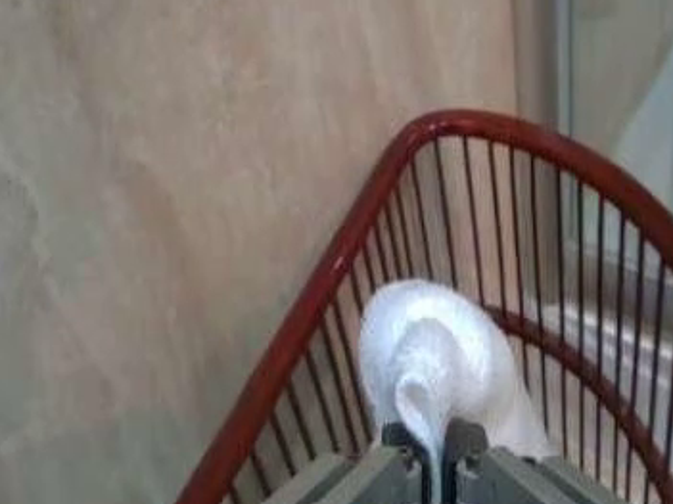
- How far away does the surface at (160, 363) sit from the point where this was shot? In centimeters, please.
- 31 centimeters.
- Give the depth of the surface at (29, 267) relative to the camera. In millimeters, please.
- 260 millimeters.
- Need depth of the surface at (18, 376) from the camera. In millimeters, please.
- 268 millimeters.
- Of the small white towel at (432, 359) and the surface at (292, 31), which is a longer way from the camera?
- The surface at (292, 31).
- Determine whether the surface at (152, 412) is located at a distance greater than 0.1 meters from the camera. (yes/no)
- Yes.
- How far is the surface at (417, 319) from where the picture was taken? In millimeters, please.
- 216 millimeters.
